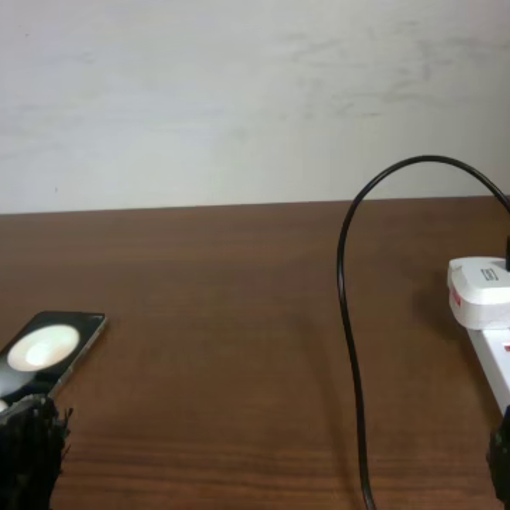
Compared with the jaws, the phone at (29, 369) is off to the left.
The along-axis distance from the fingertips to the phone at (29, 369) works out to 22.1 cm.
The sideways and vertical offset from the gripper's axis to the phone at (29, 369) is 20.4 cm left and 16.5 cm down.
